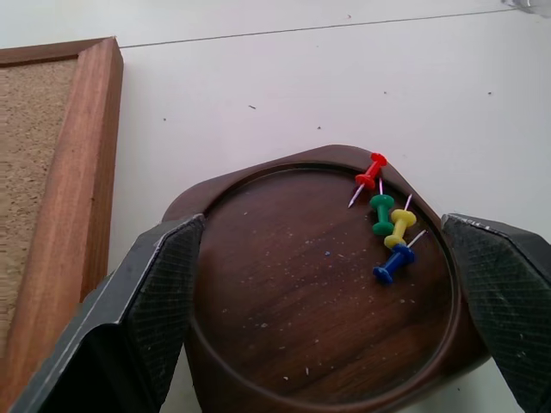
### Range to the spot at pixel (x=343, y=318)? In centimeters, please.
around 9.9 cm

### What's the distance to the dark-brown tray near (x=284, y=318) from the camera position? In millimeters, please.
around 99 mm

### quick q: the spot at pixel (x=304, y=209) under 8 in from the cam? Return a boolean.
true

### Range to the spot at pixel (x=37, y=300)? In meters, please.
around 0.097 m

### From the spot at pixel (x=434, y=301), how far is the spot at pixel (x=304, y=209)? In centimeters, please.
around 5.2 cm

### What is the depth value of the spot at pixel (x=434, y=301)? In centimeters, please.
around 10.1 cm

